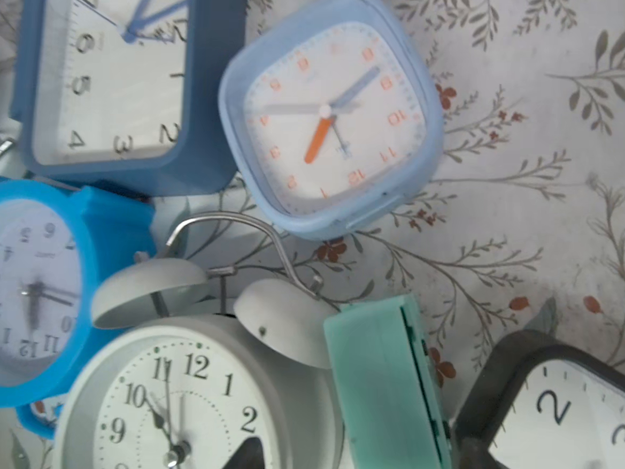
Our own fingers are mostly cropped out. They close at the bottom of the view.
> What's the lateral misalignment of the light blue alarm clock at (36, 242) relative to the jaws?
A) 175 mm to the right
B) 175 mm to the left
B
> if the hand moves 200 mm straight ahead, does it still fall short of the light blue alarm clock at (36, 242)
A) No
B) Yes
A
